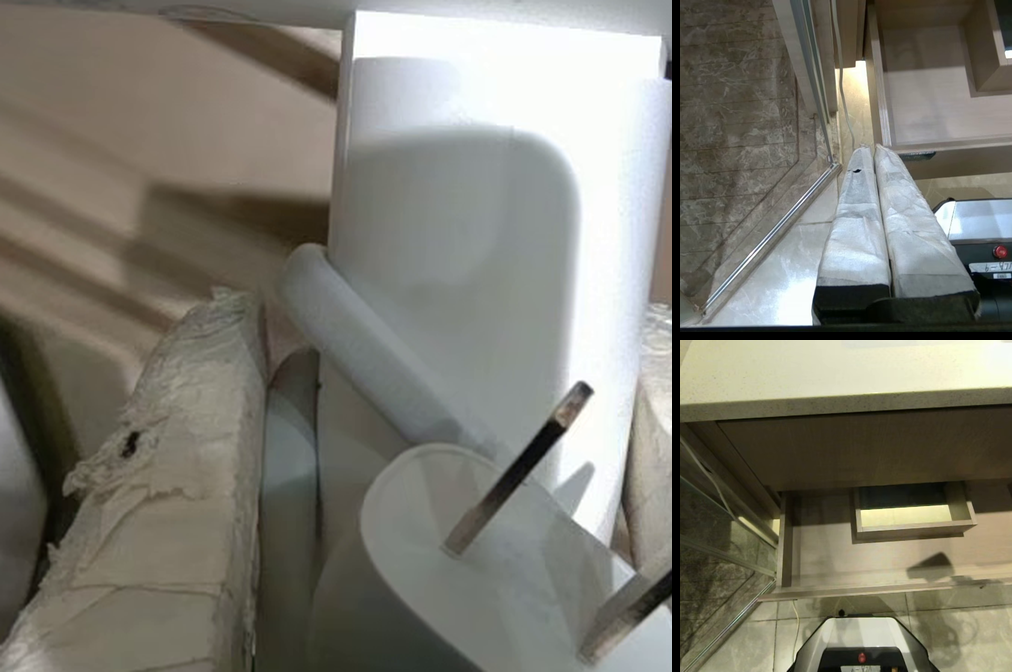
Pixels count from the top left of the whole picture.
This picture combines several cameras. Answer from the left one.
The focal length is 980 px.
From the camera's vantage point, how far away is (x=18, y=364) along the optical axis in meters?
0.752

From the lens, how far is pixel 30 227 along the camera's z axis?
639mm

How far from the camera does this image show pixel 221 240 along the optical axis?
0.662 metres

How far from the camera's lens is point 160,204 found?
65.9 centimetres

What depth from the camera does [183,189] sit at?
0.658 m

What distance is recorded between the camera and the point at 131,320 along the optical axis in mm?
552

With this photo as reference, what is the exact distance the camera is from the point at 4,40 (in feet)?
2.116

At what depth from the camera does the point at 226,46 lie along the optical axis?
25.46 inches
